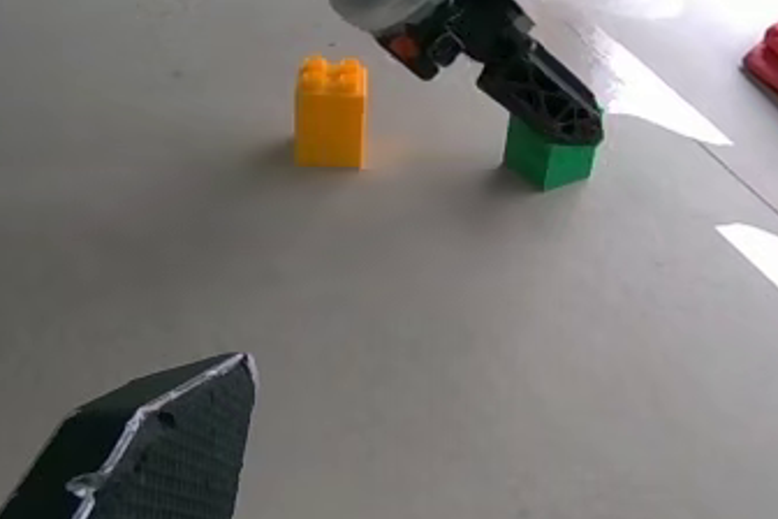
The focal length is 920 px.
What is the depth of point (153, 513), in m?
0.074
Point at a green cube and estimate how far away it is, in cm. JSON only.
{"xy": [545, 163], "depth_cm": 41.6}
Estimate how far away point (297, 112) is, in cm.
40.2
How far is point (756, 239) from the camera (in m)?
0.412
